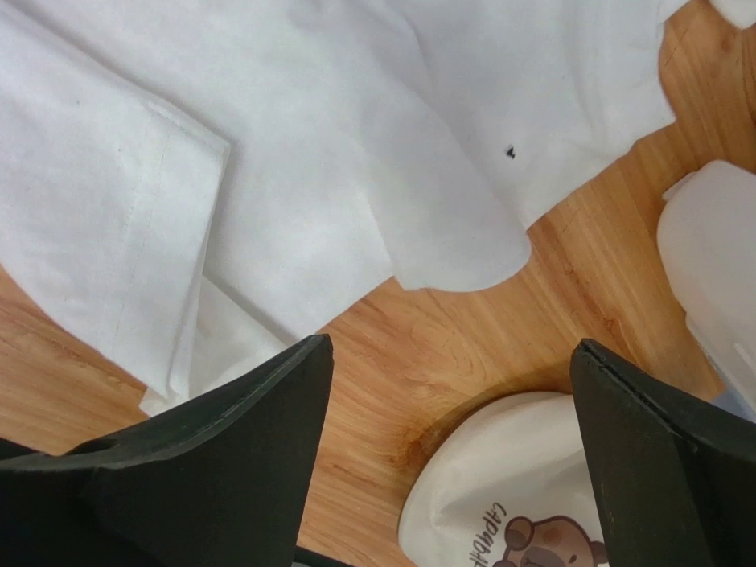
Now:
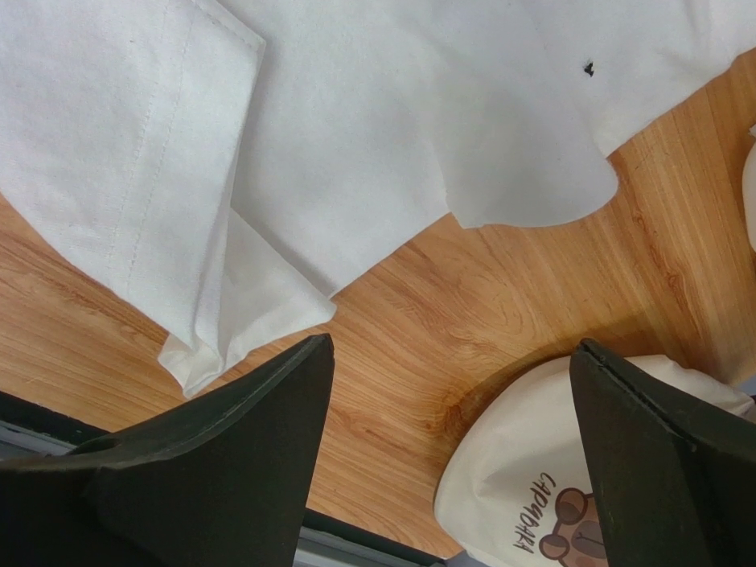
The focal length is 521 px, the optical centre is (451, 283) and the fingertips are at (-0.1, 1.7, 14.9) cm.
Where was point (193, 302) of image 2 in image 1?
[168, 360]
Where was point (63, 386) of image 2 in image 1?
[54, 430]
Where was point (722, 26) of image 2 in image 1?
[617, 121]
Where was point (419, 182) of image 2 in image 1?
[367, 250]
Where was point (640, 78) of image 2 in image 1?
[553, 160]
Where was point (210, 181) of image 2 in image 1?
[184, 257]
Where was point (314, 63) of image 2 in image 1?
[273, 158]
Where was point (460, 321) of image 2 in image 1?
[414, 365]
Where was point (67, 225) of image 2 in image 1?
[63, 299]
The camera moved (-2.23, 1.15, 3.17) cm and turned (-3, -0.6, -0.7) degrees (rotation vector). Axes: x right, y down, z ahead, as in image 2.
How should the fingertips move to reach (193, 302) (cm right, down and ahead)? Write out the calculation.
In image 1: (168, 360)
Lens distortion: small
With the camera's turn undone = (168, 360) rotated by (3, 0.6, 0.7) degrees = (176, 329)
Disparity in y = 329 − 302 = 27 px
Pixels from centre = 329 − 283 = 46 px
Depth = (focal length × move down − pixels from centre × move ahead) / disparity = (521 × 1.15 − 46 × 3.17) / 27 = (599.15 − 145.82) / 27 = 453.33 / 27 = 16.8 cm
Right of the camera = (x − centre x) × depth / focal length = (193 − 451) × 16.8 / 521 = -8.3 cm
Down from the camera = (y − centre y) × depth / focal length = (302 − 283) × 16.8 / 521 = 0.6 cm
From the fingertips = (right, down, depth) − fingertips = (-8.3, 0.6, 16.8) − (-0.1, 1.7, 14.9) = (-8.2, -1.1, 1.9) cm
Between the fingers? no
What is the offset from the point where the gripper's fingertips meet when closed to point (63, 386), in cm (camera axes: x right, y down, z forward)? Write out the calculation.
In image 1: (54, 430)
Lens distortion: small, but there's too little parallax to triangulate reliably
Depth by eye ≈ 21.8 cm
Right of the camera ≈ -16.5 cm
Down from the camera ≈ 4.4 cm
From the fingertips = (right, down, depth) − fingertips = (-16.5, 4.4, 21.8) − (-0.1, 1.7, 14.9) = (-16.4, 2.7, 6.9) cm
Between the fingers? no
